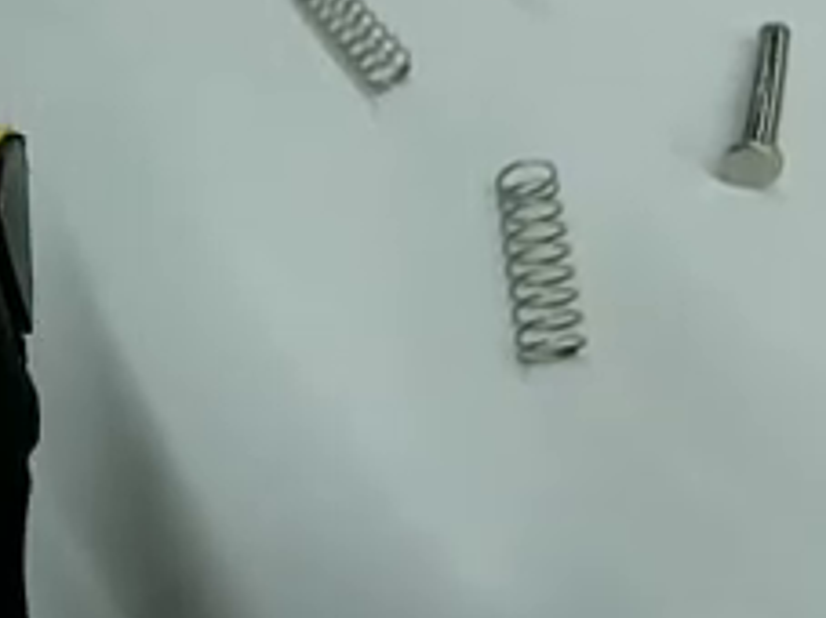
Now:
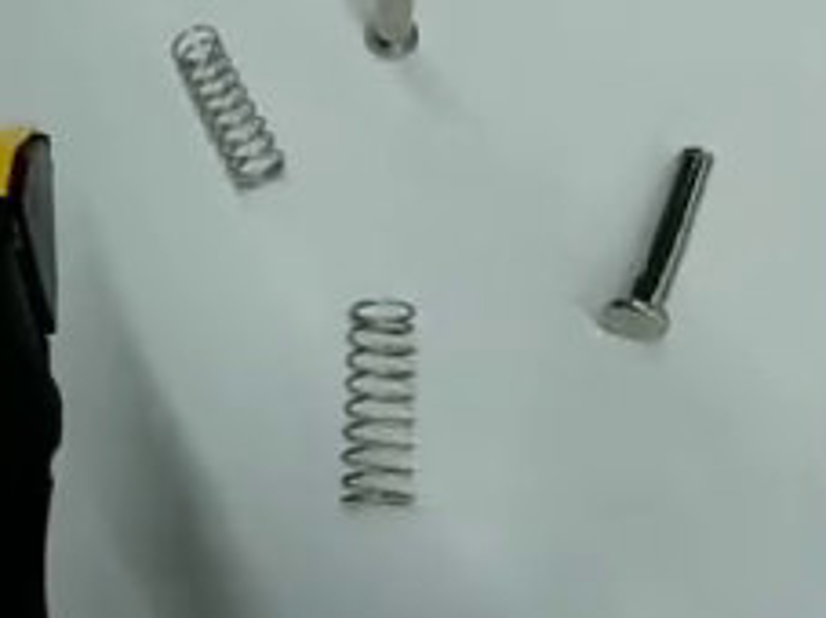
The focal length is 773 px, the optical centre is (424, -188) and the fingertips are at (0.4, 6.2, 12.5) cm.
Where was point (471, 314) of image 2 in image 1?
[601, 177]
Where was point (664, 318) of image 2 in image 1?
[777, 156]
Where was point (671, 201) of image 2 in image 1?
[759, 68]
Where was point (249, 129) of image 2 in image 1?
[374, 39]
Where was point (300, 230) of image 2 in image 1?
[431, 122]
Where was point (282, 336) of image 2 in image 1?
[425, 219]
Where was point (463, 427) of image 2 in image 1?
[608, 285]
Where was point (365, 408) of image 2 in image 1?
[525, 270]
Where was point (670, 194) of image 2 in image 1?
[757, 63]
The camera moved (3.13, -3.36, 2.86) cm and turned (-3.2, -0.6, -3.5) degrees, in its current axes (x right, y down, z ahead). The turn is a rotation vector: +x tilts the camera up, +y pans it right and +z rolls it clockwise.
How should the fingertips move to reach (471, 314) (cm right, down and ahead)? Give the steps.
In image 1: (601, 177)
Lens distortion: too large to triangulate
Depth by eye ≈ 15.9 cm
Right of the camera ≈ 1.1 cm
Down from the camera ≈ 12.2 cm
From the fingertips = (right, down, depth) − fingertips = (1.1, 12.2, 15.9) − (0.4, 6.2, 12.5) = (0.7, 6.0, 3.4) cm
Between the fingers? no
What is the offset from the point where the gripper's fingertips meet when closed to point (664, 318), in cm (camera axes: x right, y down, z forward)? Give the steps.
In image 1: (777, 156)
Lens distortion: too large to triangulate
Depth by eye ≈ 15.2 cm
Right of the camera ≈ 5.8 cm
Down from the camera ≈ 12.3 cm
From the fingertips = (right, down, depth) − fingertips = (5.8, 12.3, 15.2) − (0.4, 6.2, 12.5) = (5.4, 6.1, 2.7) cm
Between the fingers? no
